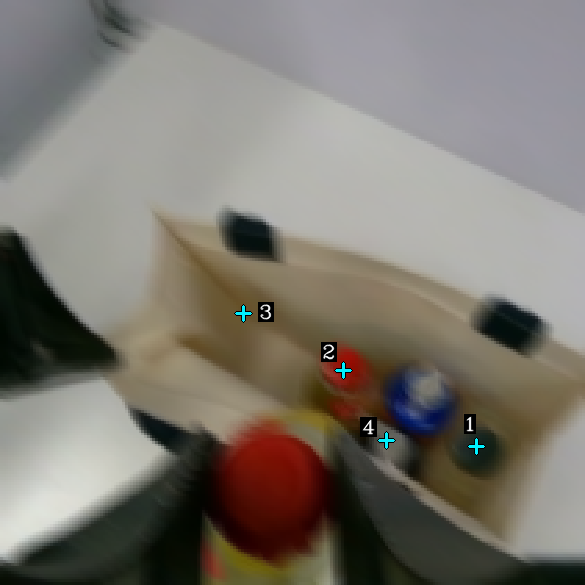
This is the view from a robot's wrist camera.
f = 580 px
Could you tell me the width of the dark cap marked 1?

approx. 0.036 m

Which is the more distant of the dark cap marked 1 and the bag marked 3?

the bag

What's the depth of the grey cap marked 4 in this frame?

approx. 0.420 m

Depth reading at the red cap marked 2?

approx. 0.419 m

